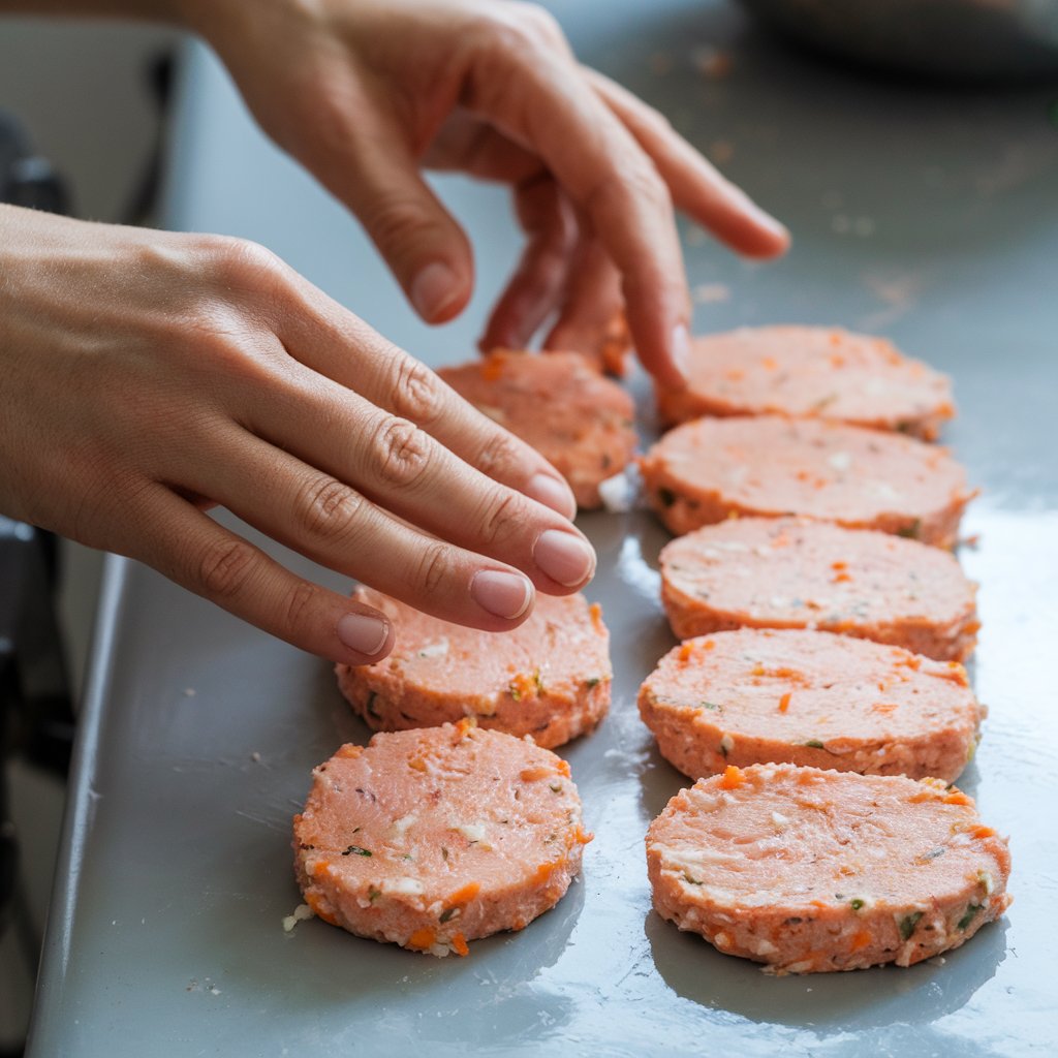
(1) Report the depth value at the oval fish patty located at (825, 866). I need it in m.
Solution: 0.420 metres.
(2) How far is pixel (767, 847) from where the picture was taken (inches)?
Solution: 16.7 inches.
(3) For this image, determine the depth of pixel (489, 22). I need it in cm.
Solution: 57.6 centimetres.
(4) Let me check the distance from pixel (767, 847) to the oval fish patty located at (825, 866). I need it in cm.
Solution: 1.2 centimetres.
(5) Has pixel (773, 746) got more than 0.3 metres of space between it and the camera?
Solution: Yes.
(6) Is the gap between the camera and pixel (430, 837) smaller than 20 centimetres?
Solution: No.
